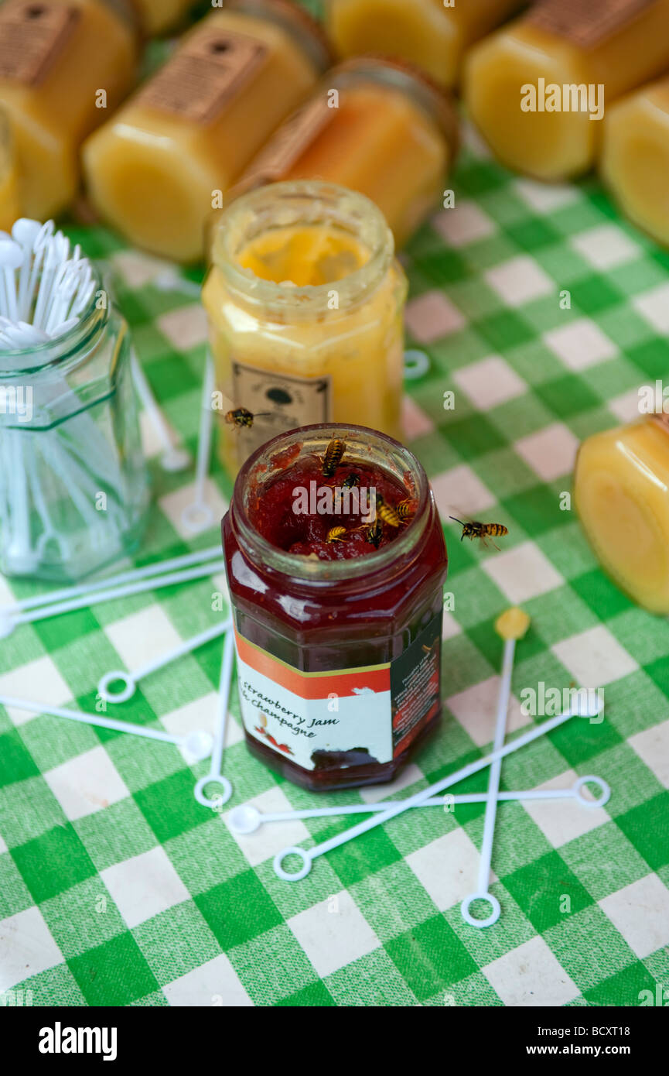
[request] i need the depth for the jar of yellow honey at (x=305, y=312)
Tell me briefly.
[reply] Maybe 25.0 in.
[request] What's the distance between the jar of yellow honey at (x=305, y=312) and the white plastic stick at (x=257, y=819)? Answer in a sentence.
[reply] The distance is about 7.0 in.
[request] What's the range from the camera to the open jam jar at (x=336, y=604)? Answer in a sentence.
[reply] It's roughly 22.0 in from the lens.
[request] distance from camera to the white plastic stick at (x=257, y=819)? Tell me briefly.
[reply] About 24.5 in.
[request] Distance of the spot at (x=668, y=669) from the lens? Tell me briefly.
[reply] Approximately 25.9 in.
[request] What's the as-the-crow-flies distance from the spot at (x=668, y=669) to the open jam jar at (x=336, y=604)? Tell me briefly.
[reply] ~6.2 in
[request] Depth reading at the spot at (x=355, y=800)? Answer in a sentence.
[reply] That's 24.7 in.
